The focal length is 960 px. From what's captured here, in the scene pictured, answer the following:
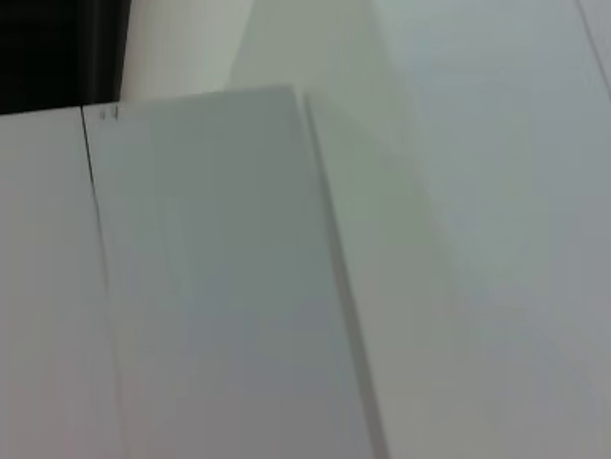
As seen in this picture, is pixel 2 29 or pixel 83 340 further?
pixel 2 29

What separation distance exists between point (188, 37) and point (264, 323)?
4.104 feet

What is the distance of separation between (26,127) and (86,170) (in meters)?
0.130

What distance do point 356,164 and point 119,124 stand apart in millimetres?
447

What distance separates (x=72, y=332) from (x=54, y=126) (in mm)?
363

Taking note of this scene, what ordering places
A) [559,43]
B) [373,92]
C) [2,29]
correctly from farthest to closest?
[2,29], [373,92], [559,43]

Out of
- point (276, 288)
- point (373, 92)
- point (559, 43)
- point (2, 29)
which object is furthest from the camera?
point (2, 29)

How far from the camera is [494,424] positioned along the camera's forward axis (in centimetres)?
109.5

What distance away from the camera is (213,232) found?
1621mm

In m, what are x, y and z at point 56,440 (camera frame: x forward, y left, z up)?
(1.487, 0.373, -0.315)

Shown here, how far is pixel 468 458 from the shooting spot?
1187mm

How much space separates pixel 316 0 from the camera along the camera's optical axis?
61.60 inches

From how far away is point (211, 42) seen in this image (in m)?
2.328

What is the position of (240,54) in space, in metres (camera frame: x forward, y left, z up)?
(2.075, 0.142, 0.380)

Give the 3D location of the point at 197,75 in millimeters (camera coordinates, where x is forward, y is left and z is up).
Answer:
(2542, 287, 409)

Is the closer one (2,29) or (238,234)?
(238,234)

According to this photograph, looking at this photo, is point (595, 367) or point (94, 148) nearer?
point (595, 367)

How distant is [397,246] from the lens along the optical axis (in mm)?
1344

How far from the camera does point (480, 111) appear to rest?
101.6 cm

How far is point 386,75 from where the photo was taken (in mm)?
1271

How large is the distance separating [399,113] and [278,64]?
62.4 cm

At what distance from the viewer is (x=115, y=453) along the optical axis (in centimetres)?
149.2

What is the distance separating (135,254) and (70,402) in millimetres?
251
